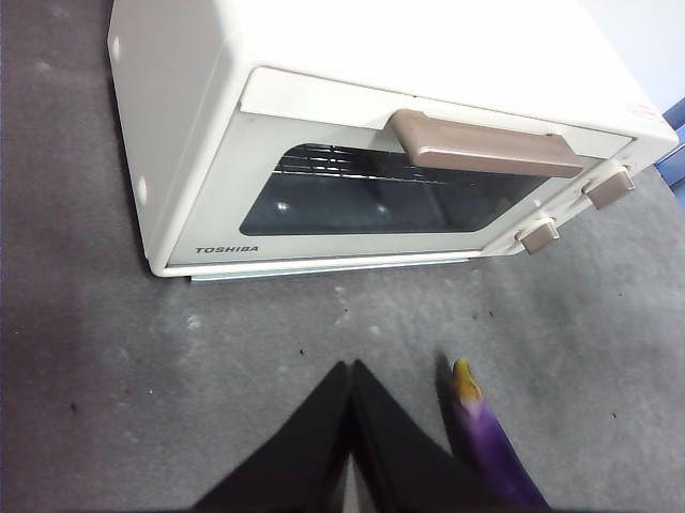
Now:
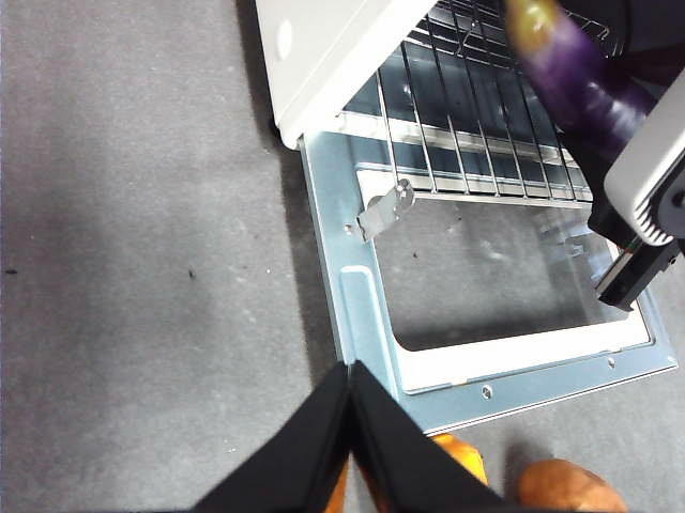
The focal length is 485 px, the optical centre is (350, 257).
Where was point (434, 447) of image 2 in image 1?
on the gripper
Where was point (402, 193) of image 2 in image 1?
moved
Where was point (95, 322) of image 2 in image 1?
out of view
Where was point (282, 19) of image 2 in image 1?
[143, 175]
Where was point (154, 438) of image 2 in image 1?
out of view
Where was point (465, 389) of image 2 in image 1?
hidden
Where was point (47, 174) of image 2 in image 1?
out of view
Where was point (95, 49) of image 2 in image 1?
out of view
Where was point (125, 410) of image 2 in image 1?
out of view
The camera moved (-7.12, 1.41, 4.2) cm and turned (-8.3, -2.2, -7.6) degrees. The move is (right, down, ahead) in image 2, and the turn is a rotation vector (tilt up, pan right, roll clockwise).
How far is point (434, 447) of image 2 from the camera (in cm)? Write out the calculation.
Match in image 1: it moves with the camera, so can't triangulate
Depth: about 7.9 cm
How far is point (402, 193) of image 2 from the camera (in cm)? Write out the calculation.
Match in image 1: it moved, so can't triangulate
Depth: about 22.9 cm
